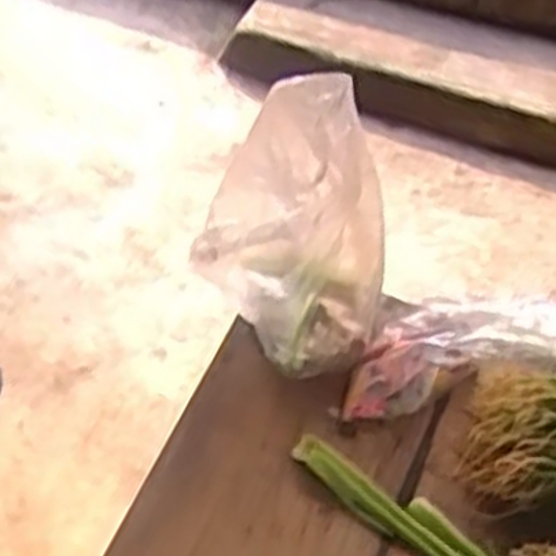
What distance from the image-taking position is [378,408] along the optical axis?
788 millimetres

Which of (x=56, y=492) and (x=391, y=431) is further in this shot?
(x=56, y=492)

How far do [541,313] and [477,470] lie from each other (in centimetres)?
12.3

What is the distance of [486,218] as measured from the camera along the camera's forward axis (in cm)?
250.8

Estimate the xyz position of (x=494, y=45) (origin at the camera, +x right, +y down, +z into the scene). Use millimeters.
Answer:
(541, -577, 2660)

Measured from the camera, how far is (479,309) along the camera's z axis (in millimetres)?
789

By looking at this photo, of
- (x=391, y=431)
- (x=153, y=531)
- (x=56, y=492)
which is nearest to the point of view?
(x=153, y=531)

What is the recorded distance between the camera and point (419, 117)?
9.082 feet

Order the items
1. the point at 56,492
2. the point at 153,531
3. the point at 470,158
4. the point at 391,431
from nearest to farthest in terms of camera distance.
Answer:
the point at 153,531 < the point at 391,431 < the point at 56,492 < the point at 470,158

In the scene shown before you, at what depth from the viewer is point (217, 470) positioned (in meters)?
0.74

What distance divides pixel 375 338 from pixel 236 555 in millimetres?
217

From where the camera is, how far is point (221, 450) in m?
0.75

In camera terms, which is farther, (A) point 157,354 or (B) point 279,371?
(A) point 157,354

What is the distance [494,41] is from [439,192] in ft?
1.40

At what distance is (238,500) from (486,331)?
222mm

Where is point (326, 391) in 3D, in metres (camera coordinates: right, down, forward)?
(0.037, 0.089, 0.804)

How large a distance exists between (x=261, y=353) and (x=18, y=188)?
6.110 feet

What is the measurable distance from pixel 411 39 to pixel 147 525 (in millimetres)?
2145

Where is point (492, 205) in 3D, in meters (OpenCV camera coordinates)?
(0.506, -0.170, 2.488)

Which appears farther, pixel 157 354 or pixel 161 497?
pixel 157 354

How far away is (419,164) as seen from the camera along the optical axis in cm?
252.7

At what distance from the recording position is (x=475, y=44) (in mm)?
2660

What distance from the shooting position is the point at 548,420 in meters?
0.76
